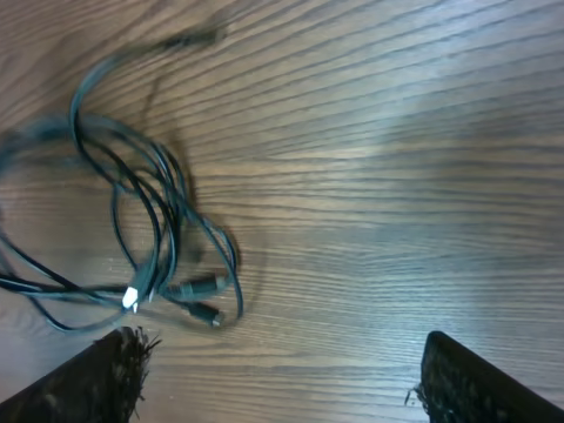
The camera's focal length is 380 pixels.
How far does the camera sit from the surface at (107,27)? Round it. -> It's about 29 centimeters away.
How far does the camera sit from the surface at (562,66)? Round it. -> It's about 19 centimeters away.
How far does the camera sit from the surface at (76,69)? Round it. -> It's about 32 centimeters away.
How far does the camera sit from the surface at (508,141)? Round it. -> It's about 21 centimeters away.
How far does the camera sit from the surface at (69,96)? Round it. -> It's about 33 centimeters away.
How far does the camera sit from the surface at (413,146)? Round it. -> It's about 23 centimeters away.
